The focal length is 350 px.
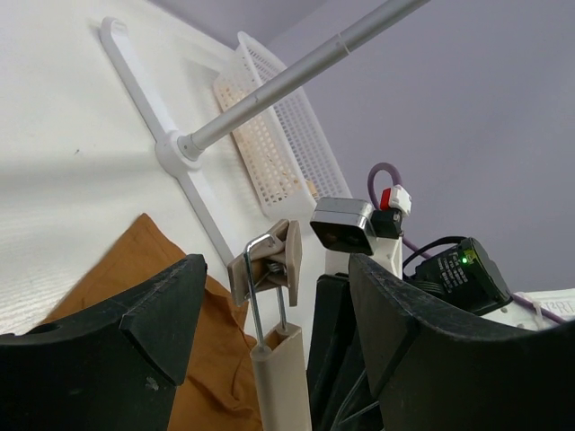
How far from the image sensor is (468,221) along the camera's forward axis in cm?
76.9

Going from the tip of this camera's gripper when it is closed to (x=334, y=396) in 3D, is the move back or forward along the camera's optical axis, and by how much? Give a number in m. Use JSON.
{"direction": "forward", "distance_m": 0.065}

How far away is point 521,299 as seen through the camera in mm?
367

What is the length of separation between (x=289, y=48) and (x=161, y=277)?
875 millimetres

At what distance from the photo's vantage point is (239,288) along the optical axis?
0.14 m

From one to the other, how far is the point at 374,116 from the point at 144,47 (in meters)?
0.51

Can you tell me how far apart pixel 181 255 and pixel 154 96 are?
212mm

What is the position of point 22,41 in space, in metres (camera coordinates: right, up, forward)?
(-0.256, 0.171, 0.332)

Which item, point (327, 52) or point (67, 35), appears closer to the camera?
point (327, 52)

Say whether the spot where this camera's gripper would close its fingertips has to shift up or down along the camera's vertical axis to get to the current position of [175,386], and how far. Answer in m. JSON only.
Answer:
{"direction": "down", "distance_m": 0.036}

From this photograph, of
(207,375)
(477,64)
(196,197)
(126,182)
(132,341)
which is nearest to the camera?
(132,341)

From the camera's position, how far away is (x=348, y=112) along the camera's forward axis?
0.83 metres

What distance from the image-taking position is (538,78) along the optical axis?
68.1 cm

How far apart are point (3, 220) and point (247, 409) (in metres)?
0.28

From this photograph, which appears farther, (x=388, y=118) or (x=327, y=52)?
(x=388, y=118)

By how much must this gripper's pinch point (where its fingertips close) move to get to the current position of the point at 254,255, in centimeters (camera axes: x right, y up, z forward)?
(-0.9, 0.1, 0.0)

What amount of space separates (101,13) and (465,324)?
56.0 cm

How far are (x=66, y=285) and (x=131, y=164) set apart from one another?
0.16 m

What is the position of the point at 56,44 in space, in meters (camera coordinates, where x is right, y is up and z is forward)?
(-0.247, 0.186, 0.367)

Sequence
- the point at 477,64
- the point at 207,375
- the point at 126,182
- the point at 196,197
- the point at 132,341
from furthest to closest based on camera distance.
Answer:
1. the point at 477,64
2. the point at 196,197
3. the point at 126,182
4. the point at 207,375
5. the point at 132,341

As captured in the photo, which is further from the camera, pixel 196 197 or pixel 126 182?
pixel 196 197

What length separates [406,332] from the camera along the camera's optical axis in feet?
0.25

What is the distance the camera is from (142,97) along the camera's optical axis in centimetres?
43.5

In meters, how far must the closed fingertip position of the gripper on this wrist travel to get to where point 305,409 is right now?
0.08

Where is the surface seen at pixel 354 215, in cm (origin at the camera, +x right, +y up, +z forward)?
(4.3, 0.3, 23.5)

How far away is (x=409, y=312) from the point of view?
0.08m

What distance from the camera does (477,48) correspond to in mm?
713
